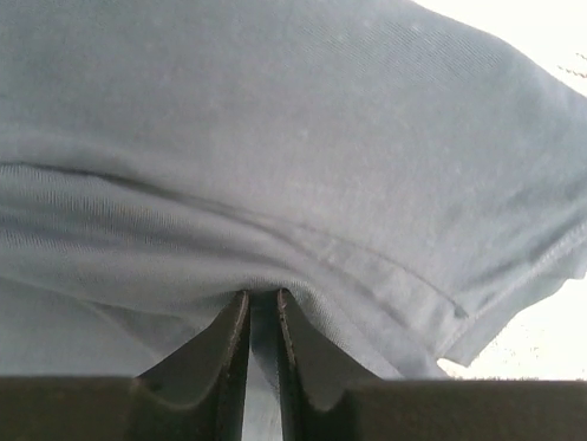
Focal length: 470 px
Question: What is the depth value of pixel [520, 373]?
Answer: 9.8 in.

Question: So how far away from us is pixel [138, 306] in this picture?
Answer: 5.5 in.

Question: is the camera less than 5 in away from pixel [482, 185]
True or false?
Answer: False.

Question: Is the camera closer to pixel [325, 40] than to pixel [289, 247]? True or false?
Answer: True.

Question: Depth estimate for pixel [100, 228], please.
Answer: 5.0 in.

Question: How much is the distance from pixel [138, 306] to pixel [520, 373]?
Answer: 8.2 in.

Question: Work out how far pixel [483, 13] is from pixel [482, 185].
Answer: 2.2 in.

